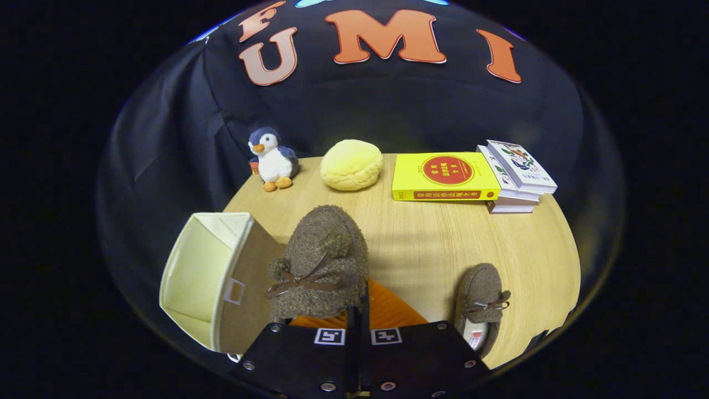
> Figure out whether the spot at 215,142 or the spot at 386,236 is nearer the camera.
spot at 386,236
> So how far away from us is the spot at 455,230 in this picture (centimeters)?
34.4
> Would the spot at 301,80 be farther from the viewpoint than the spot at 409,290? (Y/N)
Y
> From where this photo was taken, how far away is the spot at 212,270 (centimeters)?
28.0
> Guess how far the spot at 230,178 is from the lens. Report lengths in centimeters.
79.3
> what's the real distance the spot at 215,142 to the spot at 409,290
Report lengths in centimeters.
104.5
